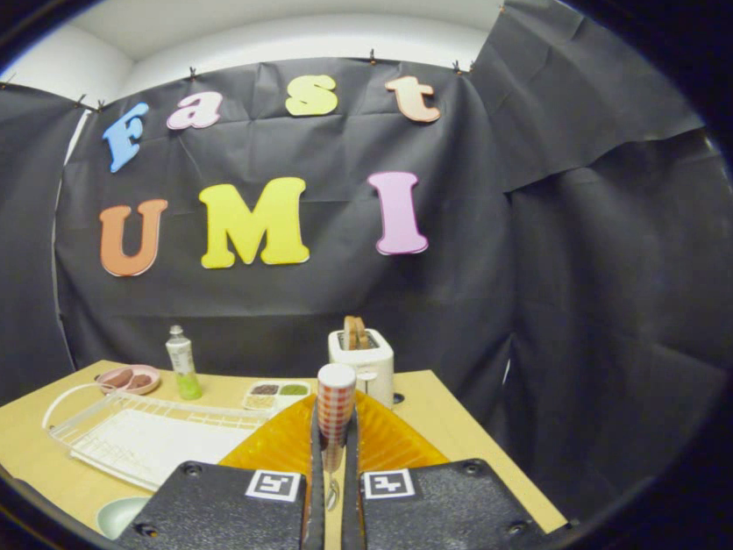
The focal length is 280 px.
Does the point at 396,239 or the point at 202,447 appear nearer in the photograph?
the point at 202,447

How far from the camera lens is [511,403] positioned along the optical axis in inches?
30.66

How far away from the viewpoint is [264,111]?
78.2cm

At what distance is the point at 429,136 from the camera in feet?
2.836

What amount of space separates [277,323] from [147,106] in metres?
1.170

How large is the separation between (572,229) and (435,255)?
45.2cm

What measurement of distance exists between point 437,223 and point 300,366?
669 mm

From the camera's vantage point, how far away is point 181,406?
0.382 metres

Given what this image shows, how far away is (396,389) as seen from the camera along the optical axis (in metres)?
0.632

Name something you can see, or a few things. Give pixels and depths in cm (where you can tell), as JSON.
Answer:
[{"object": "pale plate", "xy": [117, 516]}, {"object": "tabletop", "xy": [21, 453]}, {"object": "orange basket", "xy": [380, 439]}, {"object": "small dish", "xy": [131, 380], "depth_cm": 49.8}, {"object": "spoon handle", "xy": [335, 404]}, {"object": "orange ribbed plate", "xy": [284, 439]}]

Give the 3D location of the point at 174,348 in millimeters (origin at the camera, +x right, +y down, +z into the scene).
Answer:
(-419, 186, 500)

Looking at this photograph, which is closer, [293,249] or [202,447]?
[202,447]

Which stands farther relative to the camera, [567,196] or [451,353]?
[451,353]

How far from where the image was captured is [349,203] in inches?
32.98

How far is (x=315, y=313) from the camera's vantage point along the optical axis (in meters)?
0.809

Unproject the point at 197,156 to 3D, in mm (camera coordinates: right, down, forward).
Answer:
(-545, -464, 737)

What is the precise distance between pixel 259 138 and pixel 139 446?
39.51 inches

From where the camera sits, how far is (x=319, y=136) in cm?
82.1
